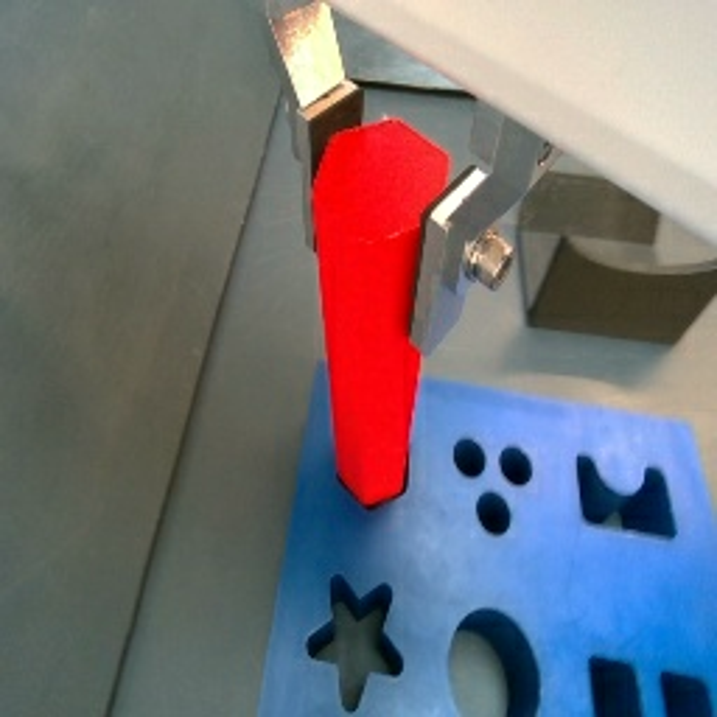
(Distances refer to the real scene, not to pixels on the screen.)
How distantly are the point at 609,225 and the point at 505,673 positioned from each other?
0.982ft

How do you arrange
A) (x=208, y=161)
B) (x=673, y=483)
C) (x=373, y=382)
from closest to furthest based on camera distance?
(x=373, y=382), (x=673, y=483), (x=208, y=161)

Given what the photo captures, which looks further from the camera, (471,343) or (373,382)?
(471,343)

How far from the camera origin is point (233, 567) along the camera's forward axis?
10.86 inches

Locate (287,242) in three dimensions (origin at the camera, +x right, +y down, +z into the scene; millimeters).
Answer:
(-56, -80, 394)

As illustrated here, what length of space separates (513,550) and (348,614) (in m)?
0.101

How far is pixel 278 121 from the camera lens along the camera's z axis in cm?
46.9

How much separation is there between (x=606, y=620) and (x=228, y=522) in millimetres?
221

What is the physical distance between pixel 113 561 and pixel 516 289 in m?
0.332

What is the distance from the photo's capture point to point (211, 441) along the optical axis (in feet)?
1.026

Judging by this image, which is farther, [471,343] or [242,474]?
[471,343]

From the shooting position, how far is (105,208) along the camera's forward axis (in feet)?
0.950

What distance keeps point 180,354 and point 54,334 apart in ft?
0.276

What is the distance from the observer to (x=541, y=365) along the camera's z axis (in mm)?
340

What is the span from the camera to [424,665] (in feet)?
0.684

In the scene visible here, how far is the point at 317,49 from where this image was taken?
12.8 centimetres

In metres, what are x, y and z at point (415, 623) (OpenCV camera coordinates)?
(0.033, 0.097, 0.217)

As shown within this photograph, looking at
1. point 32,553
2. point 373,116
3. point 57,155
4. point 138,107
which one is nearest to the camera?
point 32,553

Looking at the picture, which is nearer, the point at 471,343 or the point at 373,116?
the point at 471,343

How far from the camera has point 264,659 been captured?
25.4 cm

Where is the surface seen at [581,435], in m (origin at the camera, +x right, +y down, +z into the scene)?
(0.138, 0.033, 0.260)

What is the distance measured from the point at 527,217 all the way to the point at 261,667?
338 millimetres

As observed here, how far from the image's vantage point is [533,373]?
0.337 meters
